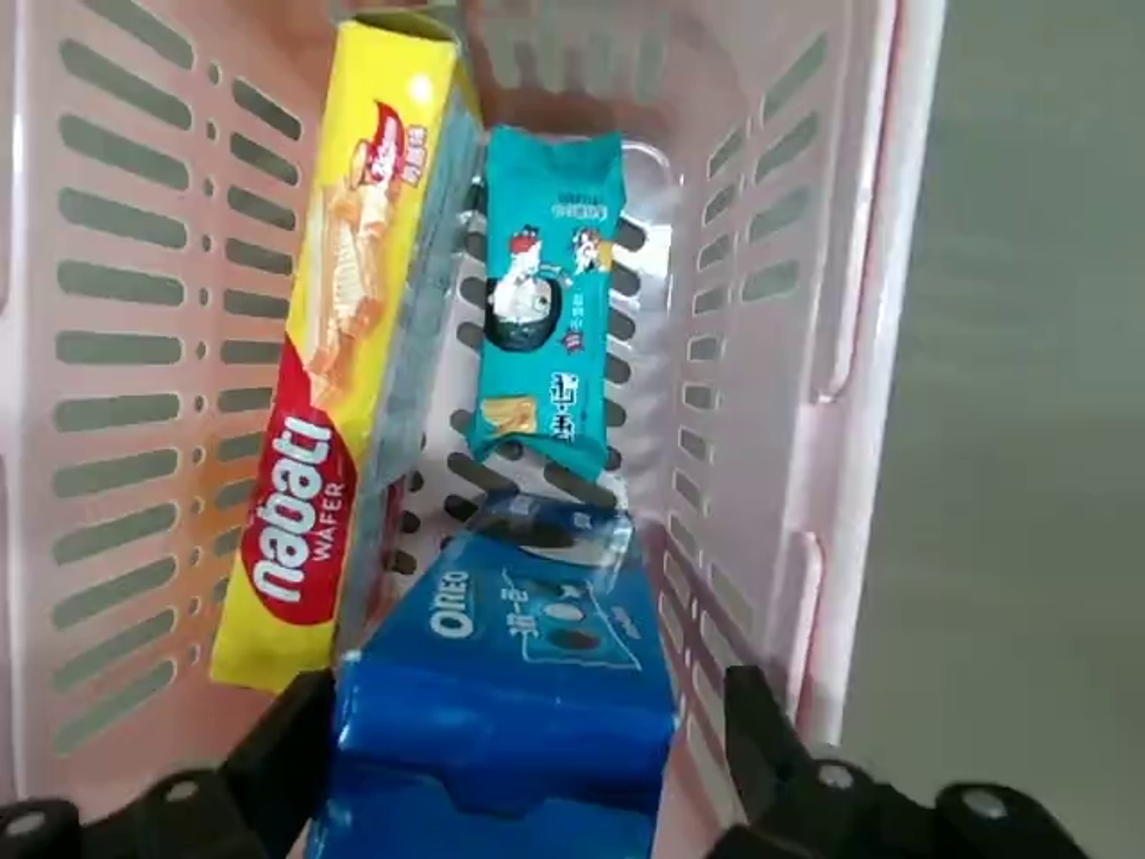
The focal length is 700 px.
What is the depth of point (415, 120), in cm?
18.8
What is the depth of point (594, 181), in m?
0.25
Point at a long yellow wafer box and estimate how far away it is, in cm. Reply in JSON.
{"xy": [399, 144], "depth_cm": 18.8}
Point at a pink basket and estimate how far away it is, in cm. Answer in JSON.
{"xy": [165, 117], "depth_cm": 18.9}
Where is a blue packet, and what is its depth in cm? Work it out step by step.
Position in the image: (507, 716)
Edge pixels: (340, 677), (668, 677)
Span in the image = 668 - 340 = 328 px
True span ≈ 6.2 cm
Distance from the camera = focal length * true span / span in the image = 700 * 6.2 / 328 = 13.2 cm
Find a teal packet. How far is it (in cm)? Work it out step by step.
Position in the image: (555, 192)
Edge pixels: (538, 450), (558, 144)
Span in the image = sqrt((558 - 538)^2 + (450 - 144)^2) = 307 px
True span ≈ 11.3 cm
Distance from the camera = focal length * true span / span in the image = 700 * 11.3 / 307 = 25.8 cm
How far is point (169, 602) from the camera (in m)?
0.21
